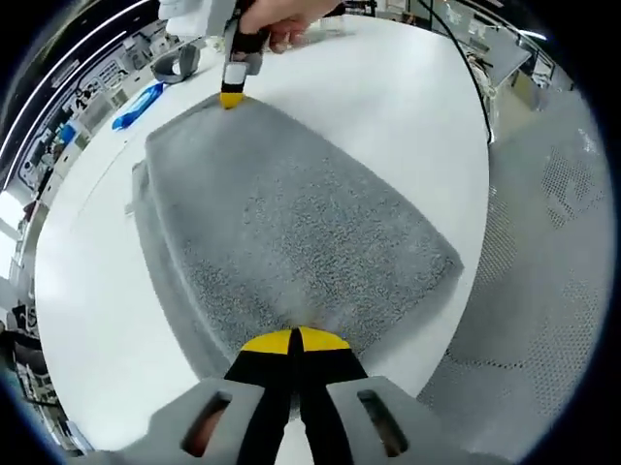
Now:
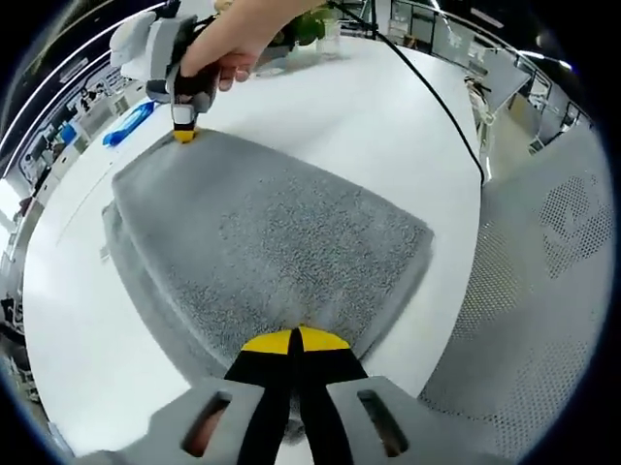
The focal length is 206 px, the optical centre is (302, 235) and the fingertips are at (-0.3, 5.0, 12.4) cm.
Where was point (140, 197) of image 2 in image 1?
[171, 162]
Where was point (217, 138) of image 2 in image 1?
[259, 108]
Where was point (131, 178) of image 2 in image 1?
[165, 141]
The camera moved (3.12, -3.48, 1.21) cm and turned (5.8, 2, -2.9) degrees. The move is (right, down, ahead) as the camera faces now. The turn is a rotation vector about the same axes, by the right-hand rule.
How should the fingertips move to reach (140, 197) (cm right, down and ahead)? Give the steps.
Same point in image 1: (171, 162)
Lens distortion: too large to triangulate
Depth by eye ≈ 16.9 cm
Right of the camera ≈ -17.7 cm
Down from the camera ≈ -4.2 cm
Offset = (right, down, depth) - fingertips = (-17.7, -4.2, 16.9) - (-0.3, 5.0, 12.4) = (-17.4, -9.2, 4.5) cm
Between the fingers? no
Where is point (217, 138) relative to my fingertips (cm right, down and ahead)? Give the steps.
Same point in image 1: (259, 108)
Lens distortion: too large to triangulate
Depth by eye ≈ 21.3 cm
Right of the camera ≈ -10.2 cm
Down from the camera ≈ -11.8 cm
Offset = (right, down, depth) - fingertips = (-10.2, -11.8, 21.3) - (-0.3, 5.0, 12.4) = (-9.9, -16.8, 8.9) cm
Between the fingers? no
